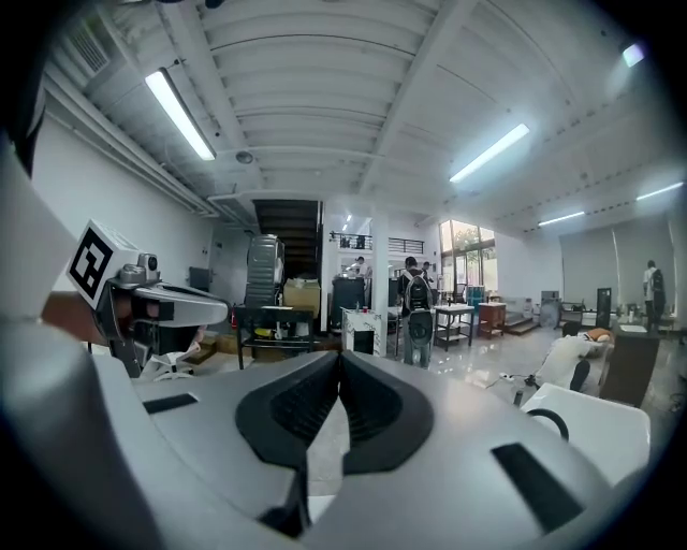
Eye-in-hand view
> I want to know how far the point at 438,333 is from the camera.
The depth is 2.85 m.
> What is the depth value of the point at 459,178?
That's 1.66 m.
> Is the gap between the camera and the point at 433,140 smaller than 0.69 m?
no
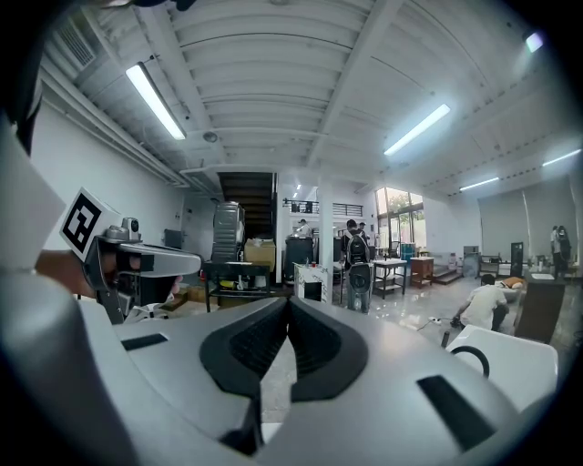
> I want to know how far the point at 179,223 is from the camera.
The depth is 3.30 m.
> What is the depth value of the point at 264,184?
That's 3.22 m.
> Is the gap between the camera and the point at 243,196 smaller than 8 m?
yes
